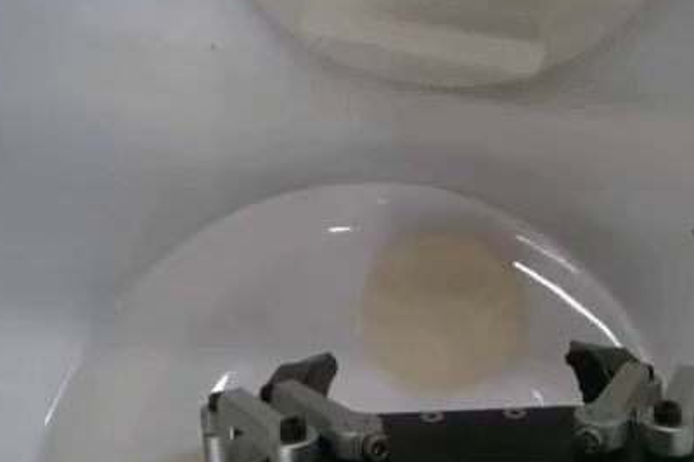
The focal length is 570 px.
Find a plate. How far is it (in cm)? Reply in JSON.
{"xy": [246, 301], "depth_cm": 29.3}
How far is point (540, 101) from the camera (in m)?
0.342
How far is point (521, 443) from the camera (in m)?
0.148
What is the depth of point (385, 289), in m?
0.300
